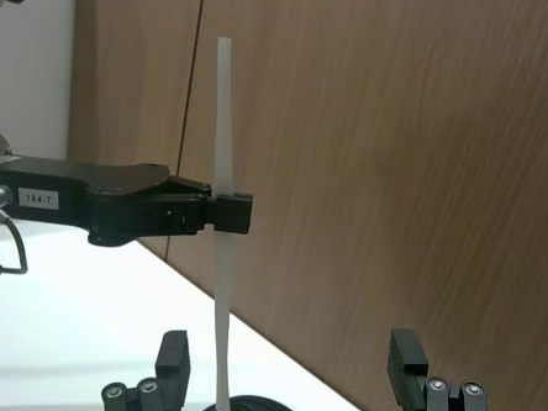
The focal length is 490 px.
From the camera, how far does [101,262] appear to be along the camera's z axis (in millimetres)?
703

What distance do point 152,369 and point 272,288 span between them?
0.171 meters

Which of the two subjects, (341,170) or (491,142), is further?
(341,170)

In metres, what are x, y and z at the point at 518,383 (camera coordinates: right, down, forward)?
(0.204, 0.148, 0.399)

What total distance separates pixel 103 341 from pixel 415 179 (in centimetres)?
37.5

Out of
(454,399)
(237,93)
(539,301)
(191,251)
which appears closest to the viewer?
(454,399)

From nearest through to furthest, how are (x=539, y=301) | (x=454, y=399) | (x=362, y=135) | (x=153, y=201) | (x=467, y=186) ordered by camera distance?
(x=454, y=399)
(x=153, y=201)
(x=539, y=301)
(x=467, y=186)
(x=362, y=135)

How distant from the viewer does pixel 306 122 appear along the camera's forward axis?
53.0cm

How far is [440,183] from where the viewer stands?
43.3 cm

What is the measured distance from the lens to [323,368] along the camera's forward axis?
1.786 feet

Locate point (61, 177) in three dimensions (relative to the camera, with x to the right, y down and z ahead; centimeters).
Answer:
(-10.6, -1.4, 23.8)

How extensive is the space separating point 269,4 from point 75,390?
1.486ft

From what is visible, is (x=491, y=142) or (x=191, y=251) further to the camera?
(x=191, y=251)

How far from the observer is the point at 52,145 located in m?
0.918

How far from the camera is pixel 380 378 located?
0.492m

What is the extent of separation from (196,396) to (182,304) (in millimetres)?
178

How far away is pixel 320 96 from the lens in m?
0.515

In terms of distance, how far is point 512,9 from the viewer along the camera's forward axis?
1.252 feet

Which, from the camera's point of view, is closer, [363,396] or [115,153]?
[363,396]

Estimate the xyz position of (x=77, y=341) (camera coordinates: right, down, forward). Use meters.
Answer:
(-0.218, 0.150, 0.521)

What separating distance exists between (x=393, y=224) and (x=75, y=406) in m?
0.344

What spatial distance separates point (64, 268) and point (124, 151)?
0.224 m

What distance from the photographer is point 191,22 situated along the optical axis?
0.644 metres
